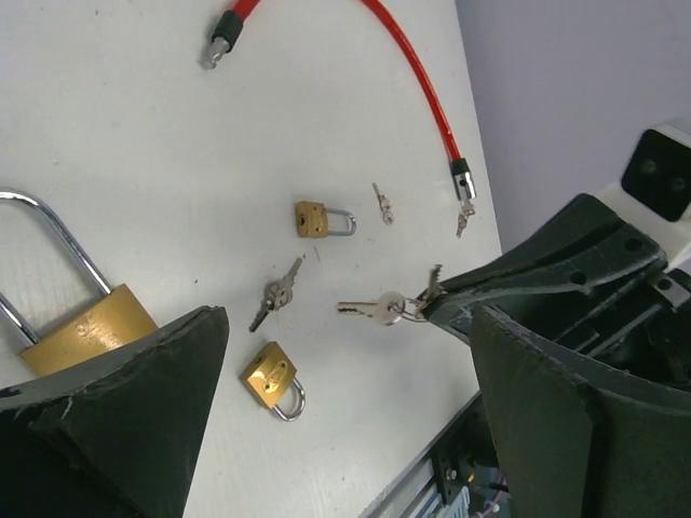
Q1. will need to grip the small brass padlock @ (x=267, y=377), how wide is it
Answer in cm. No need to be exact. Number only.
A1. 4

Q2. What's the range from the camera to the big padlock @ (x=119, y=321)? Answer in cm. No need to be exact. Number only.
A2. 22

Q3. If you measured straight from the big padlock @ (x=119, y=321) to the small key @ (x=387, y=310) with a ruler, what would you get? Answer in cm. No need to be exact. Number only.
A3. 14

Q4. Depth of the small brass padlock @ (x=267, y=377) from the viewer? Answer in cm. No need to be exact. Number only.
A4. 29

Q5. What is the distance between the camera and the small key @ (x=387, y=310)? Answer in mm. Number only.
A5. 213

